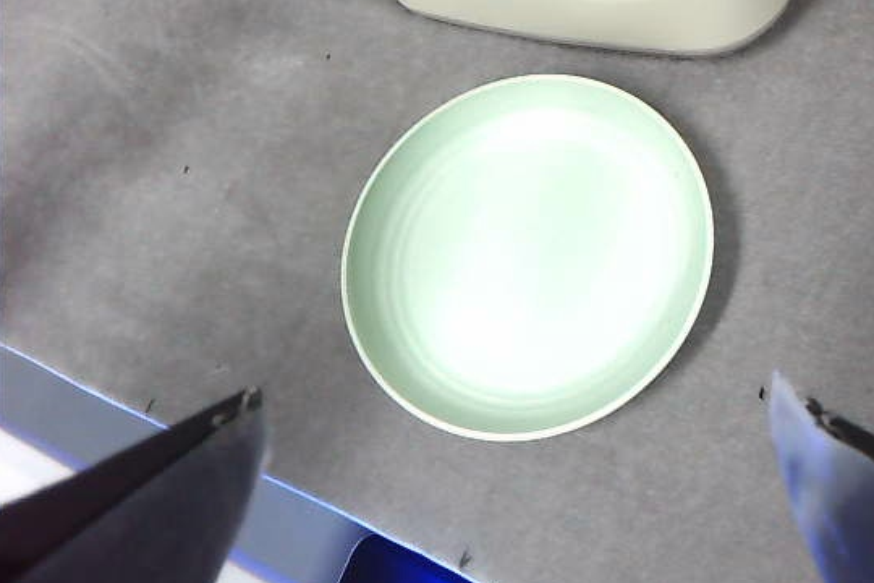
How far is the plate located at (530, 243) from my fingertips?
26.5 centimetres
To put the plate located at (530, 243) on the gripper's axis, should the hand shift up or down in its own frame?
down
